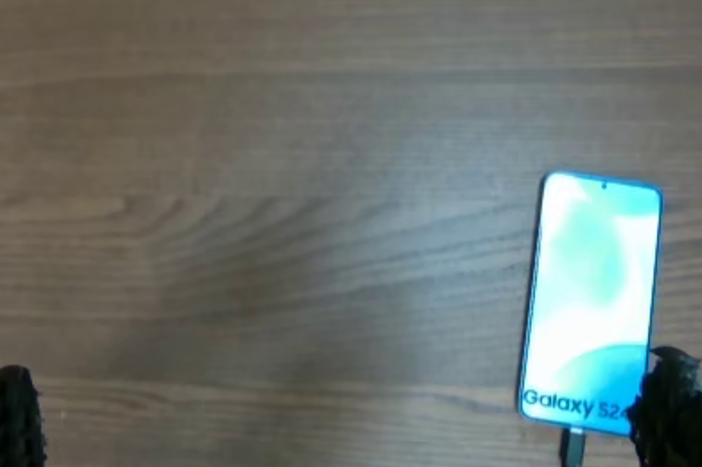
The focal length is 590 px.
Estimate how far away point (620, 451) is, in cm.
36.2
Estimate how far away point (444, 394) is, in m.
0.374
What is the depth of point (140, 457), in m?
0.380
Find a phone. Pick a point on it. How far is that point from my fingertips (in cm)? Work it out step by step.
Where the fingertips would meet: pixel (315, 398), depth ≈ 9.5 cm
Phone: pixel (600, 214), depth ≈ 37.5 cm
Forward = object depth − fingertip depth = 37.5 − 9.5 = 28.0 cm
Right of the fingertips ≈ 18.1 cm
Down from the fingertips ≈ -1.9 cm
Total distance = √(forward² + right² + down²) = √(28.0² + 18.1² + (-1.9)²) = 33.4 cm
